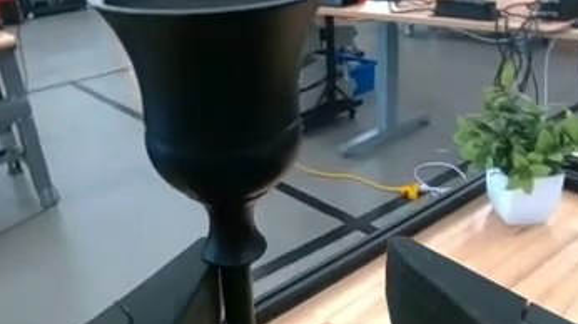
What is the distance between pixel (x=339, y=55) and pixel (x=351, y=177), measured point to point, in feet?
3.4 ft
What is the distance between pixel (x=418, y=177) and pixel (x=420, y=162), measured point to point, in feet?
0.5 ft
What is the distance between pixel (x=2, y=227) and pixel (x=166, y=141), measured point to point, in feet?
9.0 ft
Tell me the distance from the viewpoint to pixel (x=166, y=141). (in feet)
0.3 ft
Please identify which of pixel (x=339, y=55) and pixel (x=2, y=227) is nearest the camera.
pixel (x=2, y=227)
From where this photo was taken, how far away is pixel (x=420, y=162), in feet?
9.4 ft
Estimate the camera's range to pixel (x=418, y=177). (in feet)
8.9 ft
